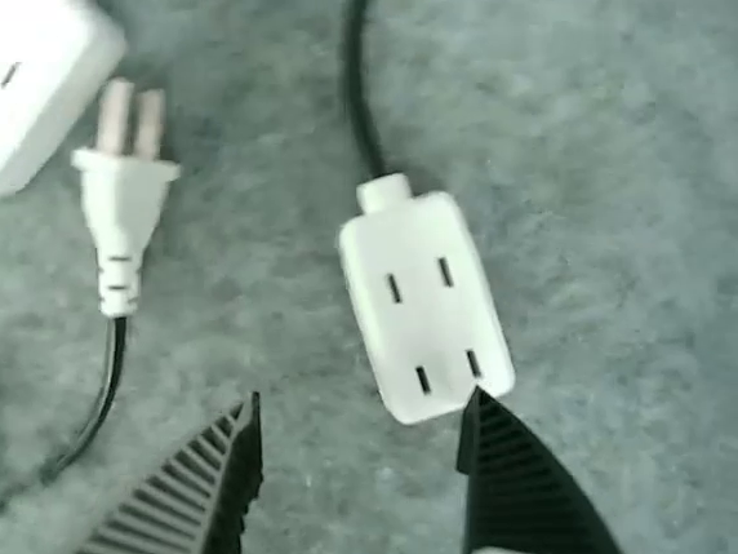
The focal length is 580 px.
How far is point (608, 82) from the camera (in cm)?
14.4
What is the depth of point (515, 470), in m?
0.094
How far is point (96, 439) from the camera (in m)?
0.159
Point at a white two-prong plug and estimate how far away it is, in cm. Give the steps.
Location: (125, 187)
Opposite edges: (83, 205), (168, 189)
Apparent size = √((168 - 83)² + (205 - 189)²) = 86 px
True size ≈ 2.0 cm
Depth = focal length · true size / apparent size = 580 · 2.0 / 86 = 13.5 cm
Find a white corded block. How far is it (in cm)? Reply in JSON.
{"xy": [8, 71], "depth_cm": 12.3}
